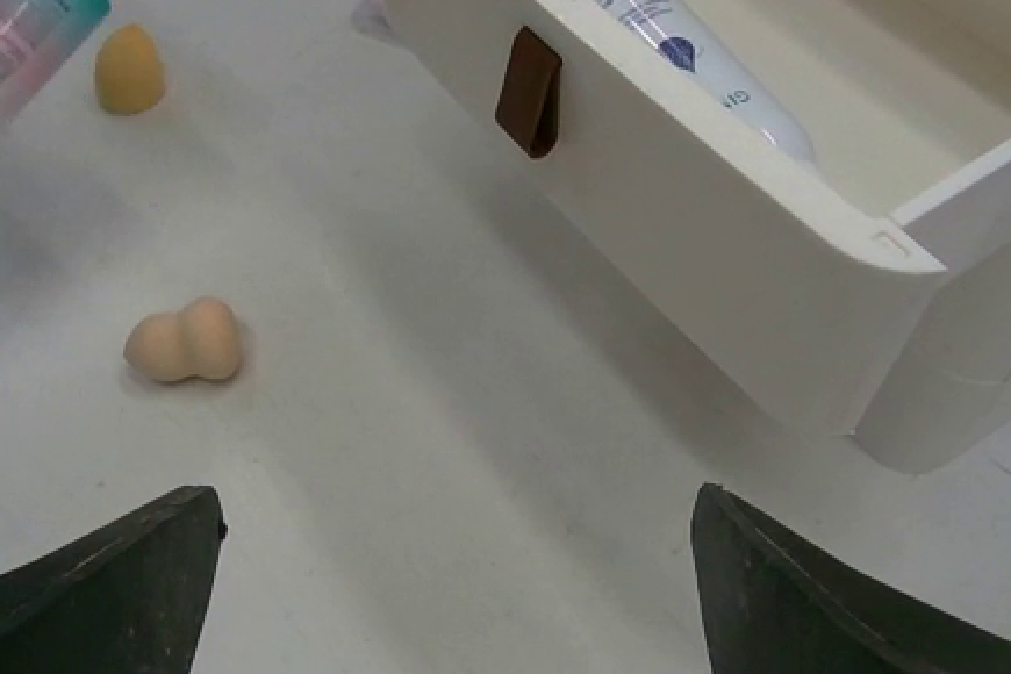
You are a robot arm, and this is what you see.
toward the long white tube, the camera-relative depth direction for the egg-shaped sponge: closer
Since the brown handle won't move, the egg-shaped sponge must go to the right in the image to meet it.
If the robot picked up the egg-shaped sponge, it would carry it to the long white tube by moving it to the right in the frame.
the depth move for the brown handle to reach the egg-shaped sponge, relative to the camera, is farther
